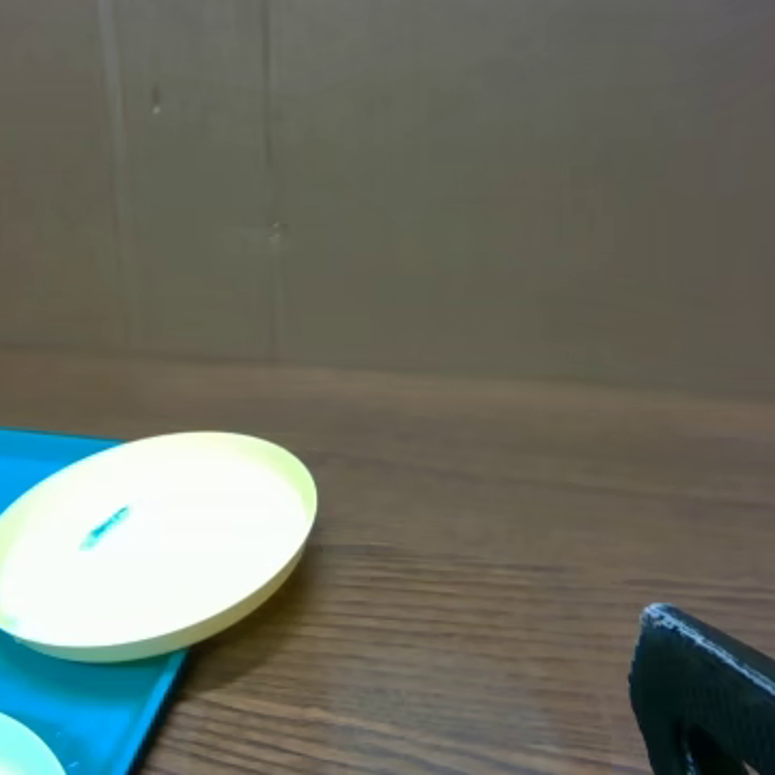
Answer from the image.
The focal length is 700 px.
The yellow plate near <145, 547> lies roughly 32 centimetres from the fingertips.
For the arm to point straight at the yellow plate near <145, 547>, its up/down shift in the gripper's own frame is 18 centimetres down.
